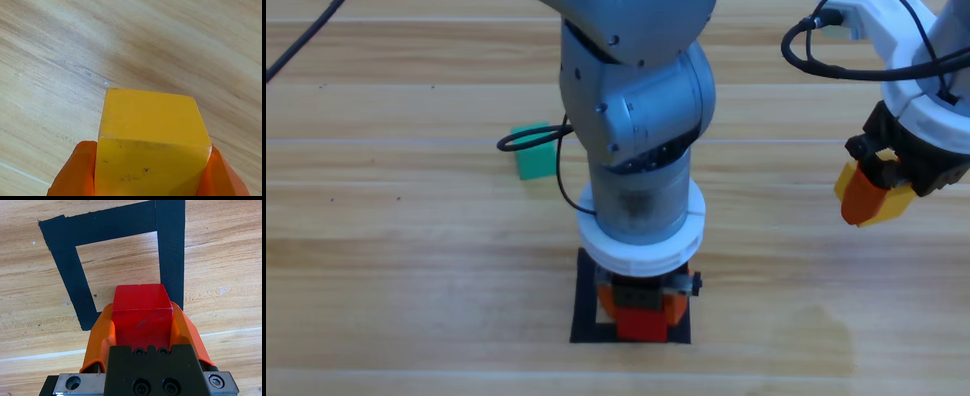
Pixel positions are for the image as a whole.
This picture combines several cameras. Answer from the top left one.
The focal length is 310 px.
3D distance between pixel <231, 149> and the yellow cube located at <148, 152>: 14.9 cm
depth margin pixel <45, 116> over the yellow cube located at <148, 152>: 11.5 cm
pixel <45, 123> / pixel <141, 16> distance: 10.7 cm
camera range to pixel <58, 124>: 23.6 cm
